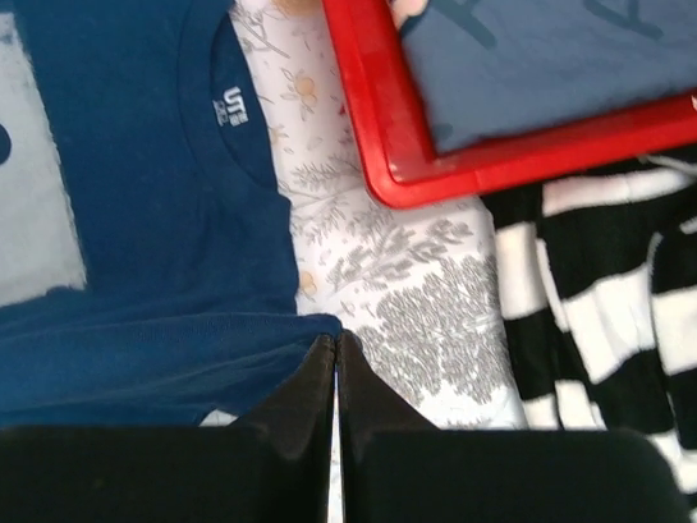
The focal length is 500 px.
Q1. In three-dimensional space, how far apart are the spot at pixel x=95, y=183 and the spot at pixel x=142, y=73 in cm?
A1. Around 7.7 cm.

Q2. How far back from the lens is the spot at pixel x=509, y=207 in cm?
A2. Around 33.8 cm.

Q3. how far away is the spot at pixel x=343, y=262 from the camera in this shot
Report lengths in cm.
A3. Around 34.6 cm.

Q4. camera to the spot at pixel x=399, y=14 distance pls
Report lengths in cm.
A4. Around 32.5 cm.

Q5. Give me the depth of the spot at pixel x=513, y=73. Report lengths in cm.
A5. Around 32.7 cm.

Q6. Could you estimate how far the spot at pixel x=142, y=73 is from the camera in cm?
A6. Around 32.4 cm.

